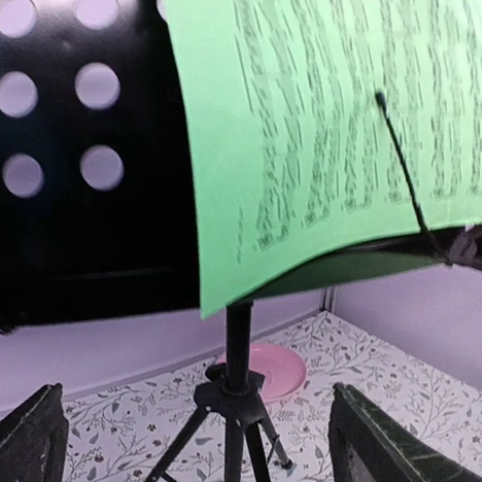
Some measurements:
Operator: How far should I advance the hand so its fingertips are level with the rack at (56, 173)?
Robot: 4.1 inches
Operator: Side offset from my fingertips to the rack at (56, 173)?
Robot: left by 2.9 inches
